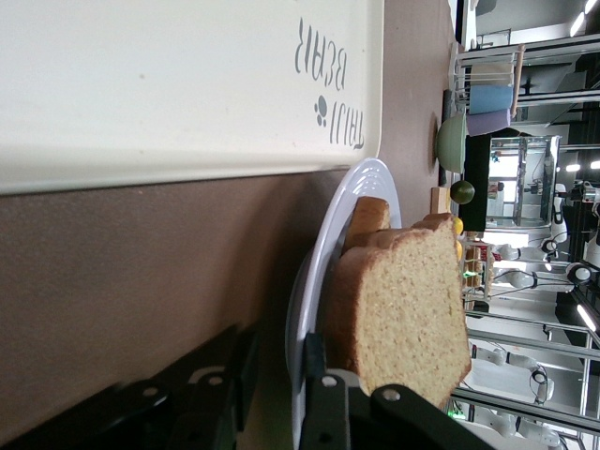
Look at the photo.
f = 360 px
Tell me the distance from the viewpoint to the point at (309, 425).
9.0 centimeters.
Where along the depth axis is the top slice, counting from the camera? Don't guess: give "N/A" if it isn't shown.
19.5 centimeters.
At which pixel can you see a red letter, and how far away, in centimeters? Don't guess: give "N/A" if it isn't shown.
N/A
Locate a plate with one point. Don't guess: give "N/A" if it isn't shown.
(323, 254)
